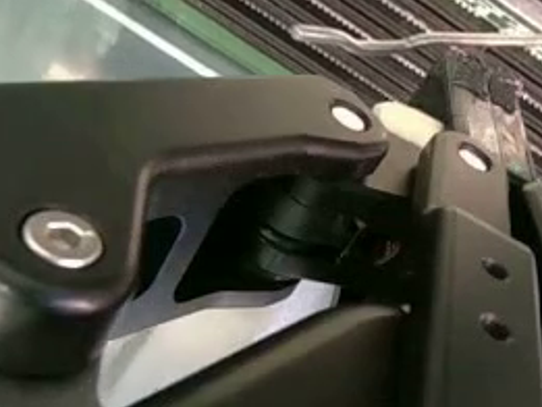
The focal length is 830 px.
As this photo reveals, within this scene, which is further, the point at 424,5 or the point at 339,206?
the point at 424,5

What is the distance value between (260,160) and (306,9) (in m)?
0.10

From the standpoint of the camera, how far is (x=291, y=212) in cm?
11.5

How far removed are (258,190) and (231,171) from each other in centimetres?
1.4

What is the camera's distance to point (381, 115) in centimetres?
13.6

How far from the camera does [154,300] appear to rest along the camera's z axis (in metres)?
0.10

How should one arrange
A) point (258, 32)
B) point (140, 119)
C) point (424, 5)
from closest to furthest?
point (140, 119)
point (424, 5)
point (258, 32)

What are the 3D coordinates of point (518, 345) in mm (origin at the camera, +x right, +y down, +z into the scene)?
(26, 15, 85)

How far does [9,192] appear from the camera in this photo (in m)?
0.08

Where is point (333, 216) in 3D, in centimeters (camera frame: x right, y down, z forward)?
(0.9, 0.2, 11.7)

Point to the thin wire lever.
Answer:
(439, 38)

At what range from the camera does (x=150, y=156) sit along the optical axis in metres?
0.09

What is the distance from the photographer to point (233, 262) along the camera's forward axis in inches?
4.59

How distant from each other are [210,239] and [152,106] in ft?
0.08

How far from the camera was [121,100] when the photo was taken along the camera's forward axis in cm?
9.8

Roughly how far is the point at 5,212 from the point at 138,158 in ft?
0.06

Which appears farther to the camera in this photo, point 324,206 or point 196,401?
point 324,206

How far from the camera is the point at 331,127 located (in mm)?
114
